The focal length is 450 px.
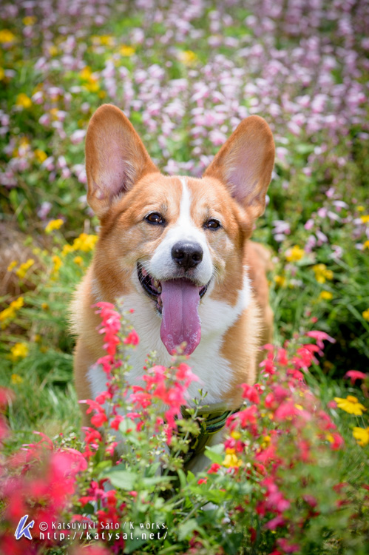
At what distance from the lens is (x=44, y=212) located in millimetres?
4250

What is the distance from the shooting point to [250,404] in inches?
67.1

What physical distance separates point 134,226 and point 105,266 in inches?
10.2

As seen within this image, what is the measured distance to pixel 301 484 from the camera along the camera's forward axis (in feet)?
4.36

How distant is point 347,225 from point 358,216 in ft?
0.76

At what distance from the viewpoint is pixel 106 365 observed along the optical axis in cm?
142

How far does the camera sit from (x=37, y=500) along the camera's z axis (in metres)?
1.56

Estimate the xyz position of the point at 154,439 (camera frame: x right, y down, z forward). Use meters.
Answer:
(-0.10, 0.54, 1.52)

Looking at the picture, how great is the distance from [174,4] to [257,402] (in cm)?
653

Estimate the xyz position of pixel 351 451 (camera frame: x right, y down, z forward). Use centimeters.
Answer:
(86, 90, 233)

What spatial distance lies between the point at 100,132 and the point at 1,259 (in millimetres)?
2133

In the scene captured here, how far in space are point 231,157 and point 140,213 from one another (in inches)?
26.8

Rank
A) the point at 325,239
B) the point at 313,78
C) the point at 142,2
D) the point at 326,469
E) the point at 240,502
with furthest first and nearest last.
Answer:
the point at 142,2, the point at 313,78, the point at 325,239, the point at 240,502, the point at 326,469

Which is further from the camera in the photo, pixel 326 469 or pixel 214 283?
pixel 214 283

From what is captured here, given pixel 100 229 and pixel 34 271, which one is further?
pixel 34 271

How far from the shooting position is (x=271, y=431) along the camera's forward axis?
1483 mm

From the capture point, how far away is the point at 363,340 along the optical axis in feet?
11.4

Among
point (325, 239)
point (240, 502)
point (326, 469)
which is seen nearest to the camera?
point (326, 469)

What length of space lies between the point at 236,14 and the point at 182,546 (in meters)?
7.87

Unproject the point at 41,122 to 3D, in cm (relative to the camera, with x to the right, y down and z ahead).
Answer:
(-142, -153, 450)

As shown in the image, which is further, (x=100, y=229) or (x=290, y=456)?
(x=100, y=229)

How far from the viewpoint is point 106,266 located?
2.33 metres

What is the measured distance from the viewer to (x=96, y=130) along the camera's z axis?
2.40 metres
